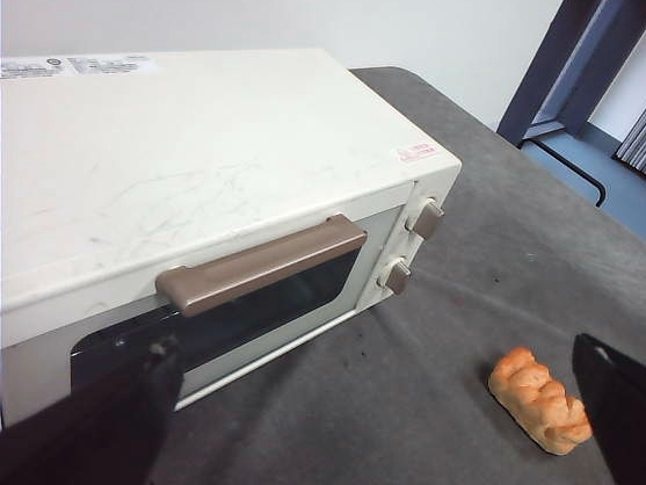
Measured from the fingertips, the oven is 246 mm away.
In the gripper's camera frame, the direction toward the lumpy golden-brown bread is down.
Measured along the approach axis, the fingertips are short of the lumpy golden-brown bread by 305 mm.
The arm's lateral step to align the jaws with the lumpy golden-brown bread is 149 mm right.
